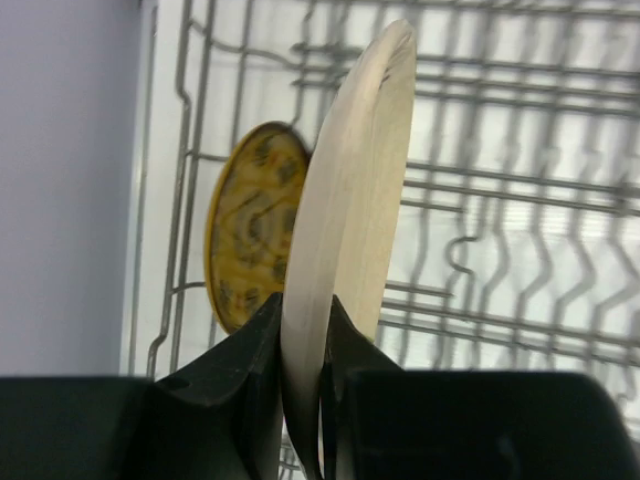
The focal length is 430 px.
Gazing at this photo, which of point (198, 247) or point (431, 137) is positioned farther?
point (198, 247)

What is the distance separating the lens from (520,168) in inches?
13.12

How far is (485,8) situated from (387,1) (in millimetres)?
75

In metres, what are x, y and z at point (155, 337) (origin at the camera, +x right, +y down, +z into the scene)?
(-0.155, 0.092, 0.402)

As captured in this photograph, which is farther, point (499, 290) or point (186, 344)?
point (186, 344)

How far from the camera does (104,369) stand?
16.30 inches

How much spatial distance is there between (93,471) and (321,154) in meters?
0.084

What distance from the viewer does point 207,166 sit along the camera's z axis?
38.0 centimetres

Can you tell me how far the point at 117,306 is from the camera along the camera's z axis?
0.417 metres

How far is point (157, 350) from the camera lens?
0.400 m

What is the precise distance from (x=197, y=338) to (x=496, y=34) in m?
0.353

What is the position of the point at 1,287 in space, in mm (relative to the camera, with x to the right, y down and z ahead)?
(-225, 33, 301)

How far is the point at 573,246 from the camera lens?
0.331m

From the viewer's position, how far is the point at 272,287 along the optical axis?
318 mm

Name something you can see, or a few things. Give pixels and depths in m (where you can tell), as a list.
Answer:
- beige-backed plate (353, 171)
- yellow-brown patterned plate (253, 236): 0.288 m

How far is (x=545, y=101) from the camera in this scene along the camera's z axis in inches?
12.86

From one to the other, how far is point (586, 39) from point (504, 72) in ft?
0.197

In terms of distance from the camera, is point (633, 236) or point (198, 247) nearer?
point (633, 236)
